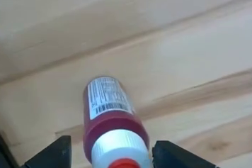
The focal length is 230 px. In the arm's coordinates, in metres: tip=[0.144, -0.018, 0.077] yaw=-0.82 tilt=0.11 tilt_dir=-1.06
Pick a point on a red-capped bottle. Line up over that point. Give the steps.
Red-capped bottle: pixel (112, 137)
Where the gripper would land: (115, 147)
Error right in the picture: about -0.003 m
Error up in the picture: about 0.010 m
Picture right, in the arm's axes = (cos(yaw), sin(yaw)) = (cos(-0.82), sin(-0.82)) = (0.682, -0.731)
Picture up, in the arm's axes = (-sin(yaw), cos(yaw)) = (0.731, 0.682)
Move = error right * picture right + error up * picture up = -0.003 * (0.682, -0.731) + 0.010 * (0.731, 0.682) = (0.005, 0.009) m
Goal = tip + move = (0.144, -0.018) + (0.005, 0.009) = (0.149, -0.009) m
Distance to move = sqrt(0.005^2 + 0.009^2) = 0.010 m
Lined up to begin with (within 0.02 m)? 0.010 < 0.02, so yes
